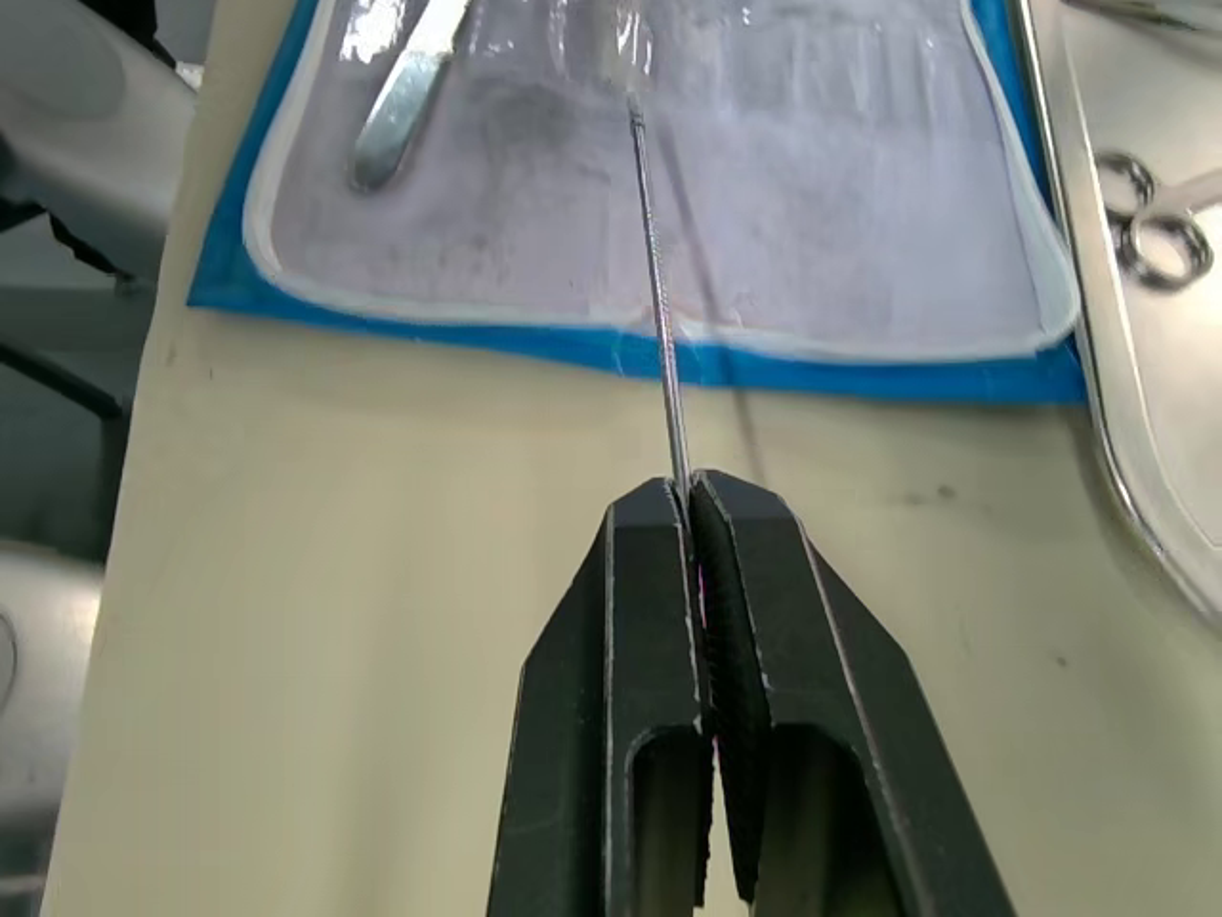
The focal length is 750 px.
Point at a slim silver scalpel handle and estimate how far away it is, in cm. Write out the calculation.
Location: (392, 123)
Edge pixels: (385, 81), (428, 102)
Span in the image = √((428 − 385)² + (102 − 81)²) = 48 px
Physical span ≈ 1.1 cm
Distance = focal length × physical span ÷ span in the image = 750 × 1.1 ÷ 48 = 17.2 cm
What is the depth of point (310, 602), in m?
0.131
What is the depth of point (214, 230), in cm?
14.8
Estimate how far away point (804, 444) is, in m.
0.157
